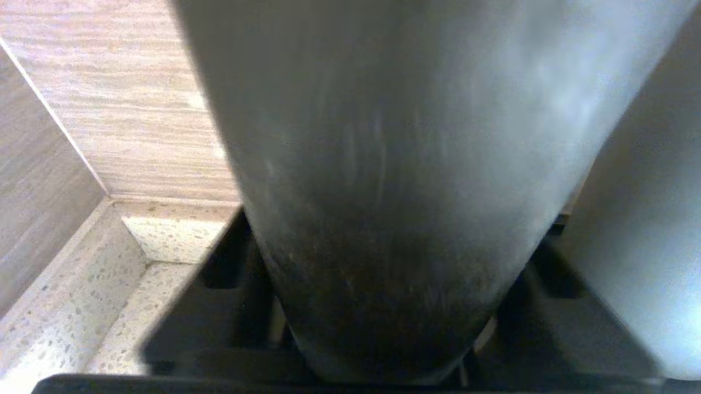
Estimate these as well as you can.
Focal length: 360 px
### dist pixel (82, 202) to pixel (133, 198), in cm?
2.6cm.

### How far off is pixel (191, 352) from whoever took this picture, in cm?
6.4cm.

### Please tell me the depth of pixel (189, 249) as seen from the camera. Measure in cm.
23.1cm.

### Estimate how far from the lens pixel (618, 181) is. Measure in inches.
3.9in.

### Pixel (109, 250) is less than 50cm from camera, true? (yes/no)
Yes.

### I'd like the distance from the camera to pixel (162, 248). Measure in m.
0.232m.

